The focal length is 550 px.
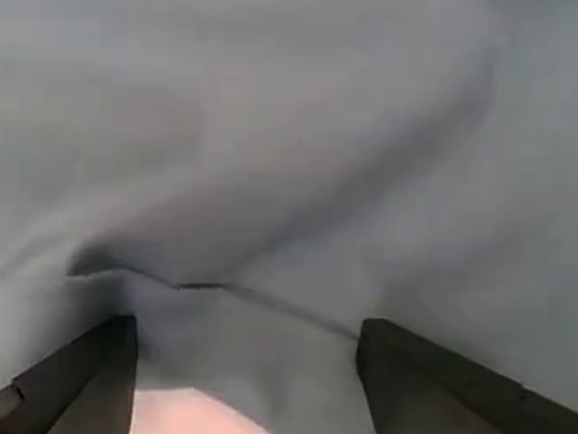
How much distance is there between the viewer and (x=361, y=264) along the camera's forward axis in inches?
4.53

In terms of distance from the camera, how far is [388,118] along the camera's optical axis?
0.111 meters

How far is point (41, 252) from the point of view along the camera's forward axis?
0.356 feet

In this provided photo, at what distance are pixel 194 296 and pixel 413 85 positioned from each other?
0.199ft

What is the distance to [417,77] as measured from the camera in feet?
0.365

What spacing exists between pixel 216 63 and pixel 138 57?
0.016m

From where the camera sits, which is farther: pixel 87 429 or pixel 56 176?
pixel 56 176

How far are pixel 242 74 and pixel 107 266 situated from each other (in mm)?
48

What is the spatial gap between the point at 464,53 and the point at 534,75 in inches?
0.57

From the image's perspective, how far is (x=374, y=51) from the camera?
0.366ft

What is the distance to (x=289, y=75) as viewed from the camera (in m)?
0.111

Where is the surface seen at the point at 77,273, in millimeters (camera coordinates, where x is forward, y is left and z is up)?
(110, 44, -12)

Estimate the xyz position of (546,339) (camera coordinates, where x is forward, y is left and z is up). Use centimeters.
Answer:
(11.4, -4.9, -2.4)

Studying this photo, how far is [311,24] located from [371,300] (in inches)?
2.19

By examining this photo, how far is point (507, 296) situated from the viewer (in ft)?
0.377

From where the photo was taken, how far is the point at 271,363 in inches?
4.50

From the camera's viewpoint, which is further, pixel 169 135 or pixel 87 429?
pixel 169 135

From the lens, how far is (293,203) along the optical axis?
112mm

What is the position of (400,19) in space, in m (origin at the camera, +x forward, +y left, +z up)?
(0.112, -0.020, 0.037)

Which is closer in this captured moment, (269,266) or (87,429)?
(87,429)
